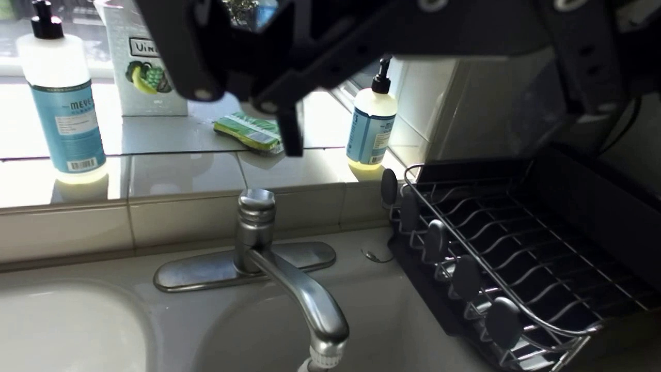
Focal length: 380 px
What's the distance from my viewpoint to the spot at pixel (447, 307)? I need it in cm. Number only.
41.6
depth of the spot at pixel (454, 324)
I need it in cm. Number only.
40.5
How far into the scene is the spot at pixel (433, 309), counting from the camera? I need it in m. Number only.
0.434
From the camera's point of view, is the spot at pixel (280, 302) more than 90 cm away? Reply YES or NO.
NO
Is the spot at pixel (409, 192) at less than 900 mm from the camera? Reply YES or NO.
YES
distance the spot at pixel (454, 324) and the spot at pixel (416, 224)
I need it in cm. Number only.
12.3
